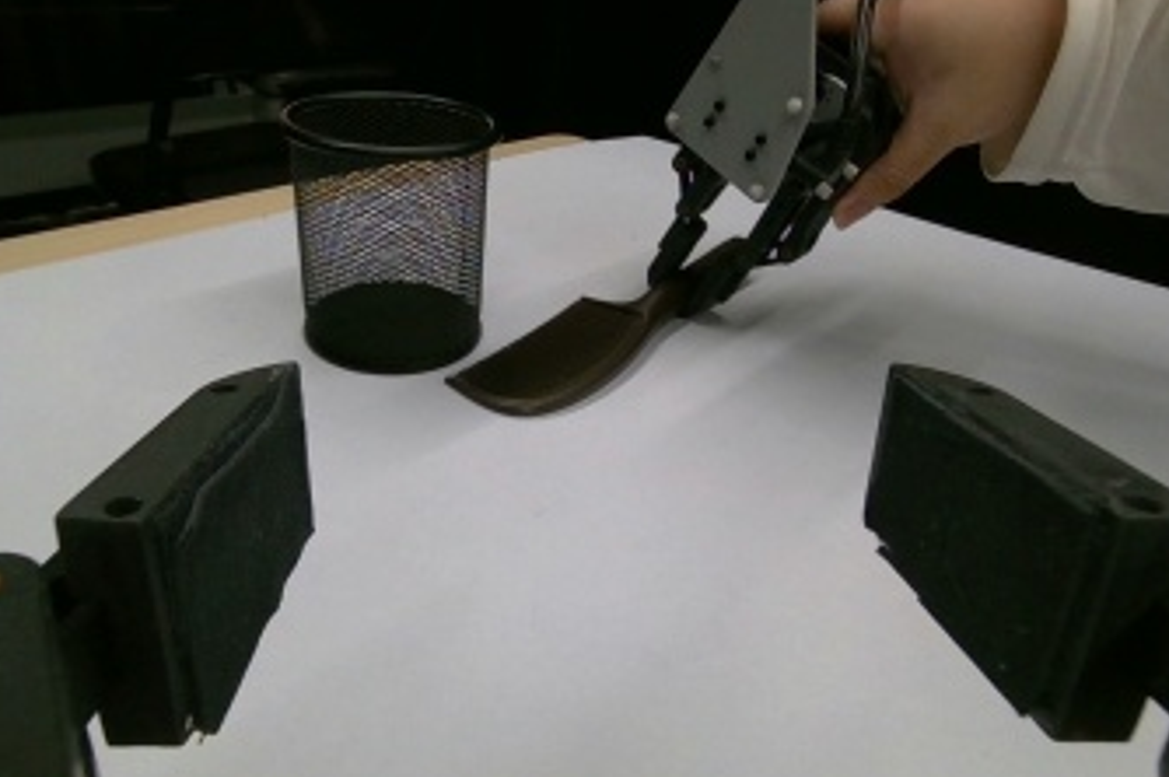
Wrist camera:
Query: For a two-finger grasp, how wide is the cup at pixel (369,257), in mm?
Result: 76 mm.
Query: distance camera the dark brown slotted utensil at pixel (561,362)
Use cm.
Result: 34.3 cm.
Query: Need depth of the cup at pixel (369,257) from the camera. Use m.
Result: 0.302 m.
